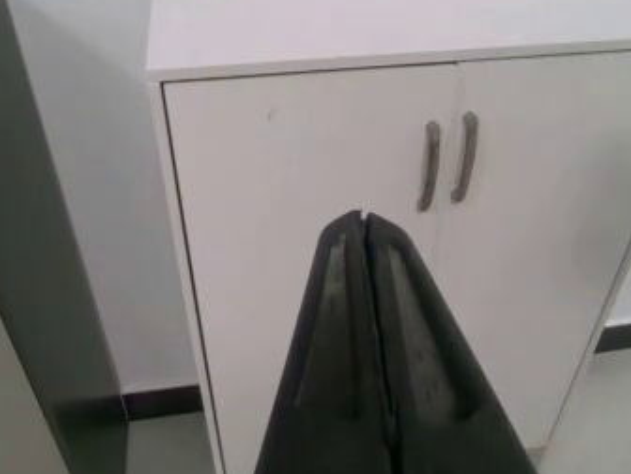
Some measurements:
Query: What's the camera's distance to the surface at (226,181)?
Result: The surface at (226,181) sits 541 mm from the camera.
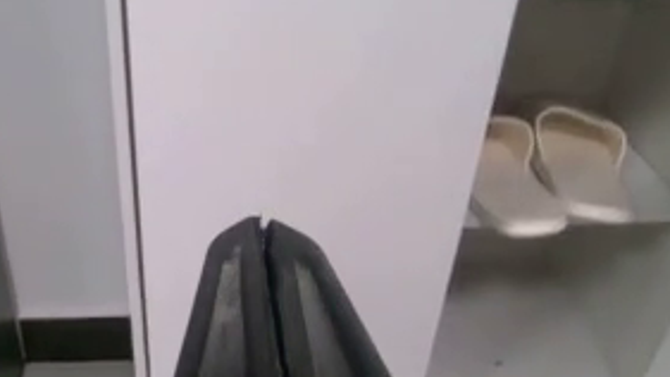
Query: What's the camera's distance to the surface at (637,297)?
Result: The surface at (637,297) sits 793 mm from the camera.
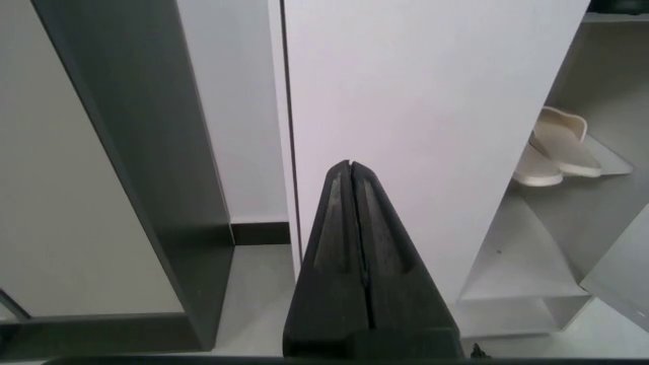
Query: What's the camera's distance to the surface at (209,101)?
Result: The surface at (209,101) sits 585 mm from the camera.
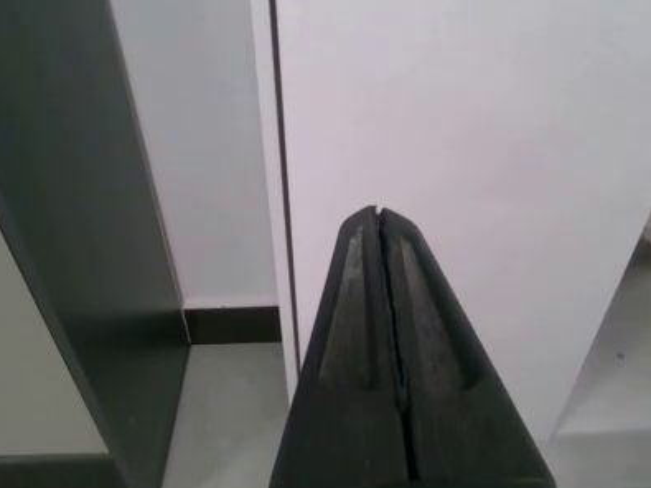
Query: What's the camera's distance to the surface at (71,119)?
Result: The surface at (71,119) sits 437 mm from the camera.
